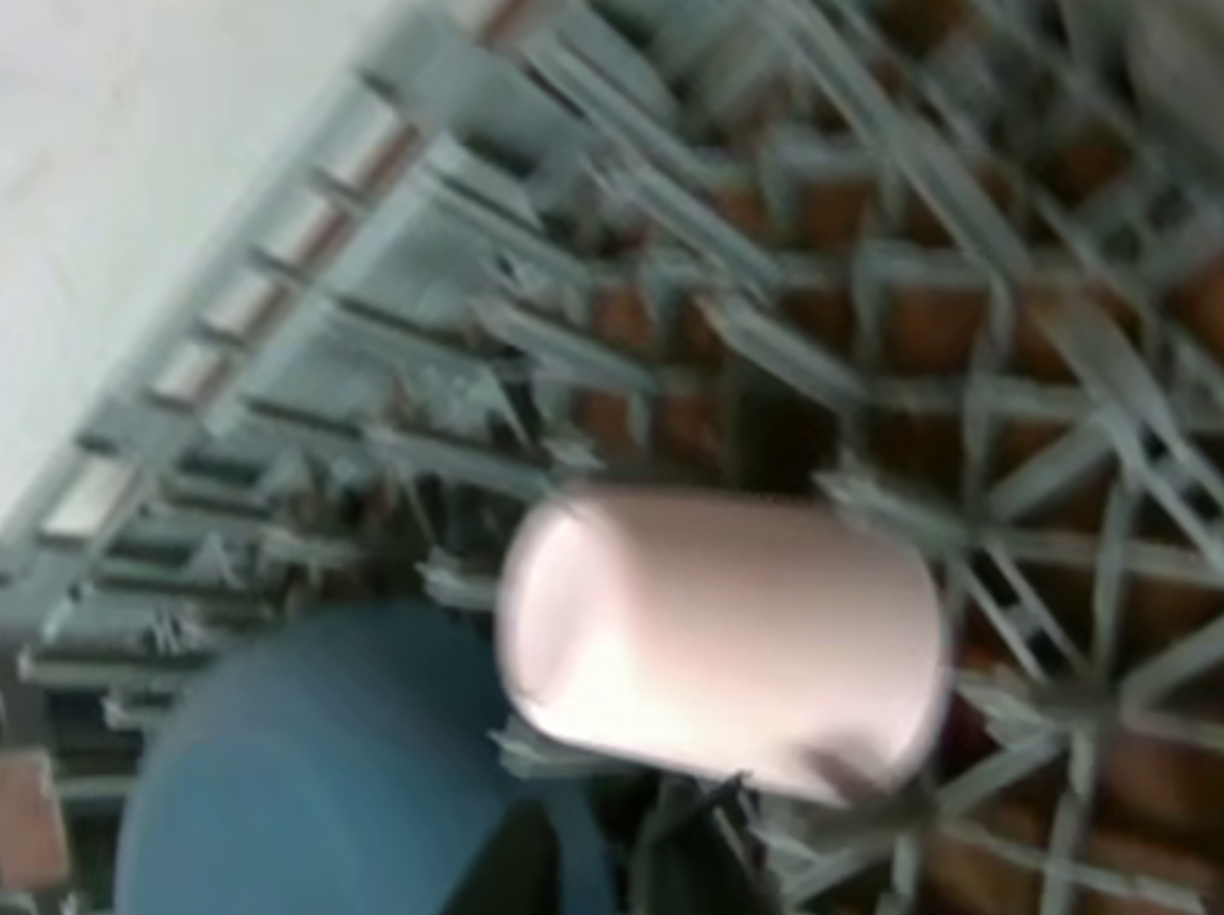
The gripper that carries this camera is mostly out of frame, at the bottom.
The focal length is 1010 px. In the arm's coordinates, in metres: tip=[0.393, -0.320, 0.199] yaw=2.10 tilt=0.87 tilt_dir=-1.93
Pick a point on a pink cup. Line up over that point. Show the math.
Pink cup: at (721, 645)
Going straight down, the gripper lands at: (1060, 782)
Offset right in the image ≈ -0.041 m
Offset up in the image ≈ 0.029 m
Image right, in the arm's axes = (cos(yaw), sin(yaw)) = (cos(2.10), sin(2.10)) = (-0.505, 0.863)
Image up, in the arm's axes = (-sin(yaw), cos(yaw)) = (-0.863, -0.505)
Move = offset right · image right + offset up · image up = -0.041 · (-0.505, 0.863) + 0.029 · (-0.863, -0.505) = (-0.004, -0.050) m
Goal = tip + move = (0.393, -0.320) + (-0.004, -0.050) = (0.389, -0.370) m
Length of the move = √((-0.004)² + (-0.050)²) = 0.050 m
Lined up to begin with (within 0.02 m)? 0.050 ≥ 0.02, so no
